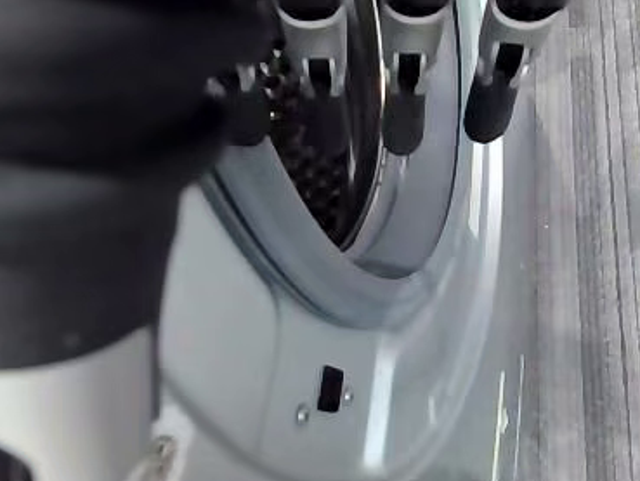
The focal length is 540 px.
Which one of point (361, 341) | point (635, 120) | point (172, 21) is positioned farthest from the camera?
point (635, 120)

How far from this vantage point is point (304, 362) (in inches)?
8.25

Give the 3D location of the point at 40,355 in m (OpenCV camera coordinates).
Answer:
(-0.031, 0.013, 0.066)

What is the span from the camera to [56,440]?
7.2 cm

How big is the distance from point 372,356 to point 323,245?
62 mm

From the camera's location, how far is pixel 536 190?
597 millimetres

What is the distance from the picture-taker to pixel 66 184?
0.058 metres

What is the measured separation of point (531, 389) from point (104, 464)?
515mm

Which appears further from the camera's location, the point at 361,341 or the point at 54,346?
the point at 361,341

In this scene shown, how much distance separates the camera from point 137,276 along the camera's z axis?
0.223ft

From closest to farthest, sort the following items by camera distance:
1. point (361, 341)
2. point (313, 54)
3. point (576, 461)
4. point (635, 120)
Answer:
point (313, 54)
point (361, 341)
point (576, 461)
point (635, 120)

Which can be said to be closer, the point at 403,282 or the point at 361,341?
the point at 361,341

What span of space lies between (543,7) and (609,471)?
0.477 m

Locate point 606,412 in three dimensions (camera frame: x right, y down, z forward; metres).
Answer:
(0.269, 0.162, 0.476)

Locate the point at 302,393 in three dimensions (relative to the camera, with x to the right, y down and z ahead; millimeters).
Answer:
(-6, 58, 208)

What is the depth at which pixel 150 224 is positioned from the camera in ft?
0.216

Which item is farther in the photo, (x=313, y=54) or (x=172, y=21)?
(x=313, y=54)

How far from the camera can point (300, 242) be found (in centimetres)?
20.9

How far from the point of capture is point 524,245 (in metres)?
0.545

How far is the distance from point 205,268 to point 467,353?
0.741 ft

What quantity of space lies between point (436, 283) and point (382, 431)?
0.104 meters

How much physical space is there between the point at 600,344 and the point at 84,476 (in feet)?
1.730

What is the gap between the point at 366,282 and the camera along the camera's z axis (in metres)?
0.253
